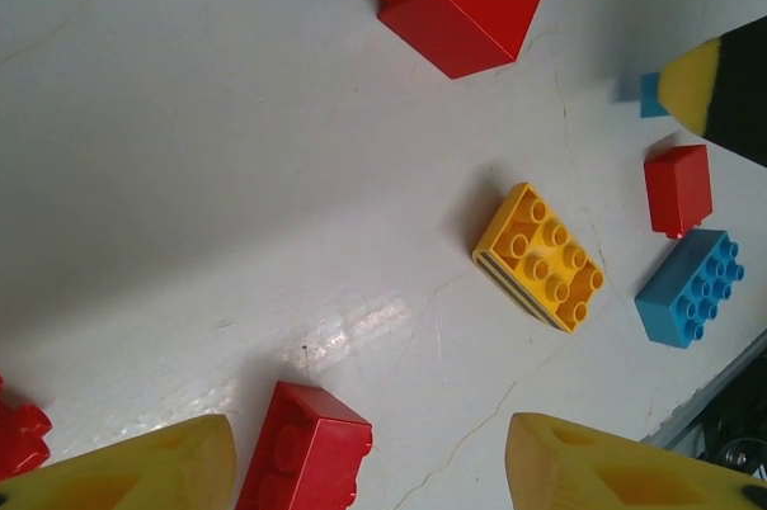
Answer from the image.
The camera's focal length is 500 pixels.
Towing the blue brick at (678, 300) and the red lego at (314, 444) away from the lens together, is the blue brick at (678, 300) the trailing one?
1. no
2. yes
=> 1. no
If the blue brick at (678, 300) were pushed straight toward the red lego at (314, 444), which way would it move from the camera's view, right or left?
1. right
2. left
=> 2. left
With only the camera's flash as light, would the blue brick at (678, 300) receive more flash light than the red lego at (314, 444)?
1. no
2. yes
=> 1. no
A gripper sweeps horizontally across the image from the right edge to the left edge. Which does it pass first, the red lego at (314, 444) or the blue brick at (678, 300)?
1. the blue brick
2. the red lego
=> 1. the blue brick
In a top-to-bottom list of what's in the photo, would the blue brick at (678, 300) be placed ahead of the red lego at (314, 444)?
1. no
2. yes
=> 2. yes
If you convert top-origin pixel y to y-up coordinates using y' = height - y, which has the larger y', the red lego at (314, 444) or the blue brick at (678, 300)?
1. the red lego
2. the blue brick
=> 2. the blue brick
